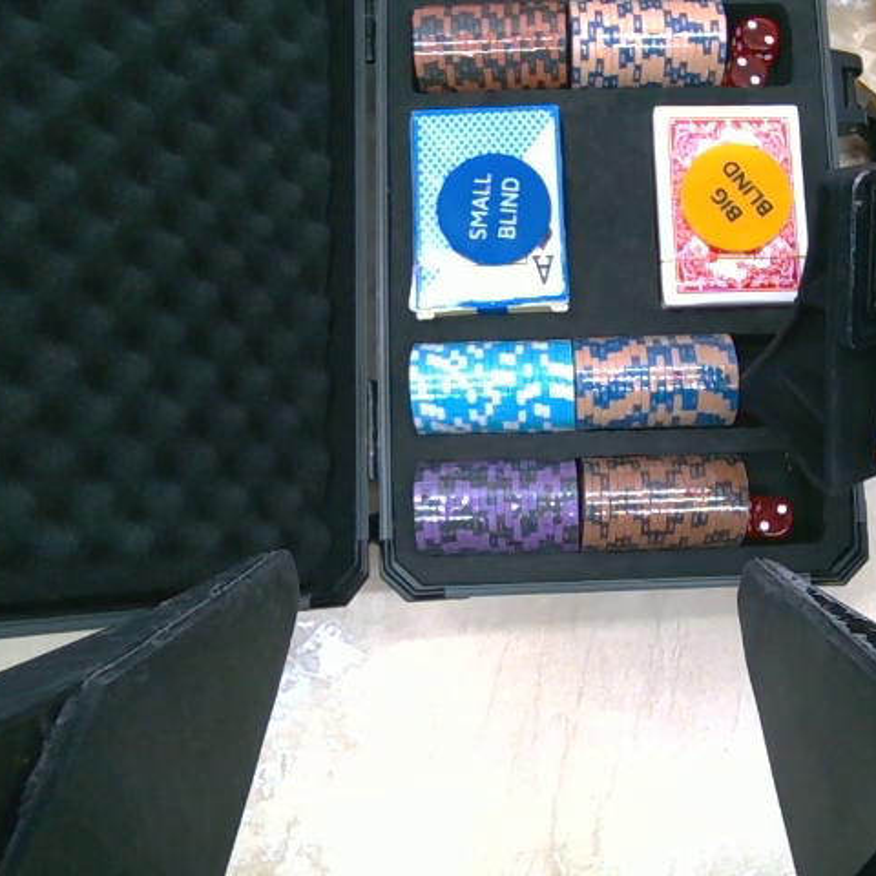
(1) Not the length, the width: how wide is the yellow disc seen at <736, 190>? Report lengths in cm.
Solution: Probably around 4.7 cm.
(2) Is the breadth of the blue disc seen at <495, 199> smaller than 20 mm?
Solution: No.
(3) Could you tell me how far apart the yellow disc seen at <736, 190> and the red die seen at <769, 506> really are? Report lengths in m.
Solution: Close to 0.138 m.
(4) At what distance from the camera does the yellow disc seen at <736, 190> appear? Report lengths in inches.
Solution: Depth: 13.4 in.
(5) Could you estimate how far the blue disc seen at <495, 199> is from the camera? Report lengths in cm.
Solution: The depth is 33.5 cm.
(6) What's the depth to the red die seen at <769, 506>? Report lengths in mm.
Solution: I'd say 344 mm.
